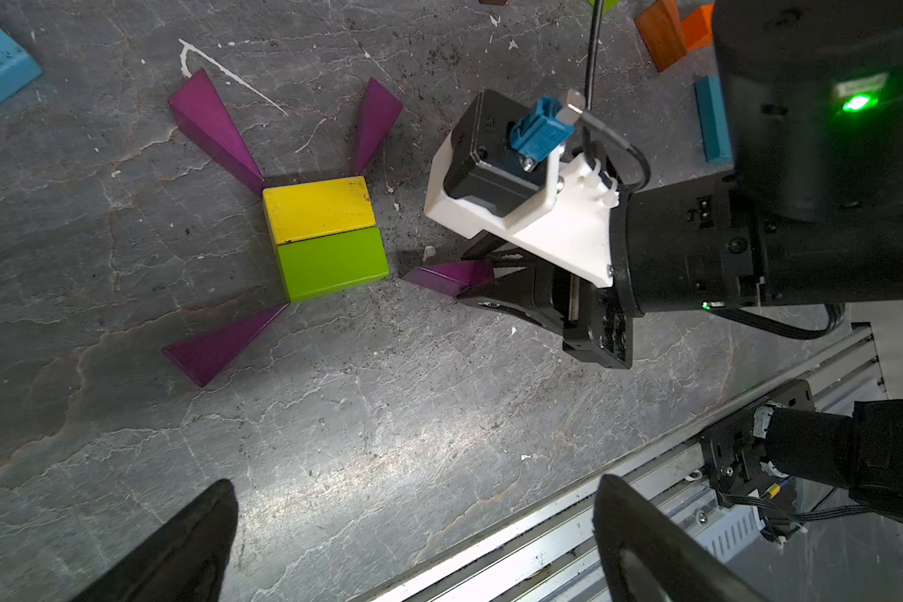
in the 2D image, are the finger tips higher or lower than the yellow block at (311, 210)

lower

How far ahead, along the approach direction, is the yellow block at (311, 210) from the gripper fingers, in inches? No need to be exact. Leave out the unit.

6

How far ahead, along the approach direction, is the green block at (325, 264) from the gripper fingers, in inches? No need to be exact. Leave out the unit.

5

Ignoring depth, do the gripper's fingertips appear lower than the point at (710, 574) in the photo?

no

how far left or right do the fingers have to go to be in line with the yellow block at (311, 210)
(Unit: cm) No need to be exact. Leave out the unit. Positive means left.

+6

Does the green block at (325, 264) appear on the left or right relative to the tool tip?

left

